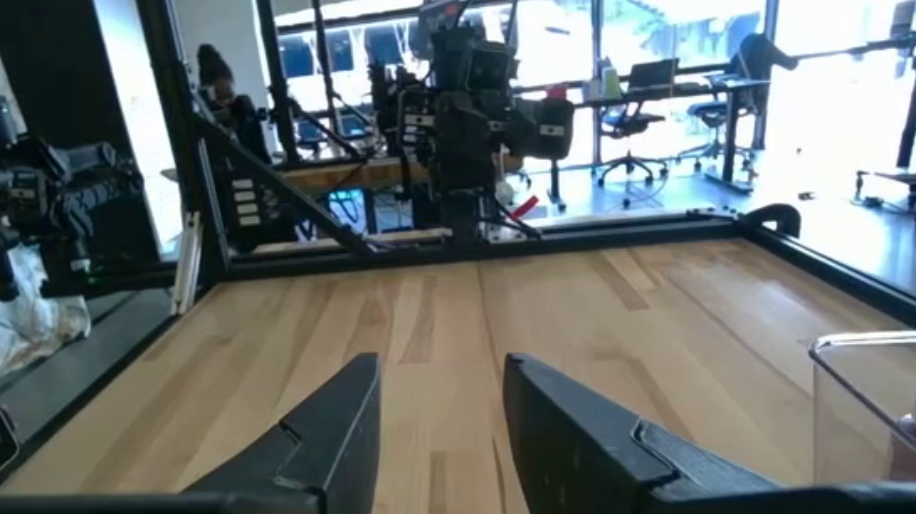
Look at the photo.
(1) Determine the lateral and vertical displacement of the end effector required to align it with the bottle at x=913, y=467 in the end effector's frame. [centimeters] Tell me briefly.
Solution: Move the gripper 20.2cm right and 9.2cm down.
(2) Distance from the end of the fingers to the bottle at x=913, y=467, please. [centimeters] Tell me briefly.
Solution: The bottle at x=913, y=467 lies roughly 24.0cm from the fingertips.
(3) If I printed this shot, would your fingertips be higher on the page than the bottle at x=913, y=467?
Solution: Yes.
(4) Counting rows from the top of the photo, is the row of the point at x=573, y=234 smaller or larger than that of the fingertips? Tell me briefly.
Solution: The row number is smaller for the point at x=573, y=234.
